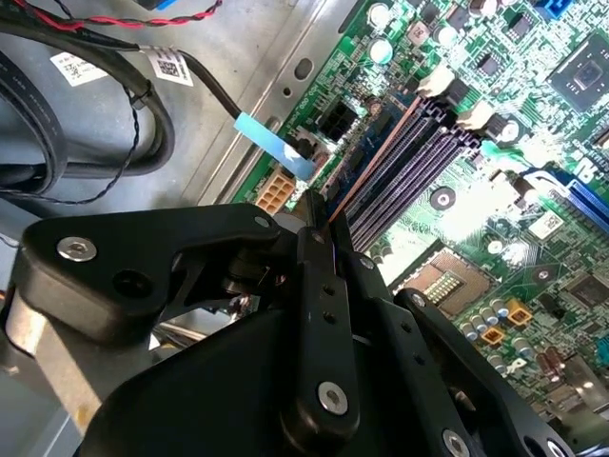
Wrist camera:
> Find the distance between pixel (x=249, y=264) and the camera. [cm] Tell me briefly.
In camera coordinates, pixel (x=249, y=264) has a depth of 10.8 centimetres.
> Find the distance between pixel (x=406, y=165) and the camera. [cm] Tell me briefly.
In camera coordinates, pixel (x=406, y=165) has a depth of 16.2 centimetres.
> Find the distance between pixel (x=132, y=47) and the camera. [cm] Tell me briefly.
In camera coordinates, pixel (x=132, y=47) has a depth of 12.7 centimetres.
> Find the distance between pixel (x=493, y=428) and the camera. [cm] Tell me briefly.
In camera coordinates, pixel (x=493, y=428) has a depth of 8.1 centimetres.
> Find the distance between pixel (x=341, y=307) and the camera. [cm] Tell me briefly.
In camera coordinates, pixel (x=341, y=307) has a depth of 8.9 centimetres.
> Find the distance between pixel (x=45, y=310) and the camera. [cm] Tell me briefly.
In camera coordinates, pixel (x=45, y=310) has a depth of 6.6 centimetres.
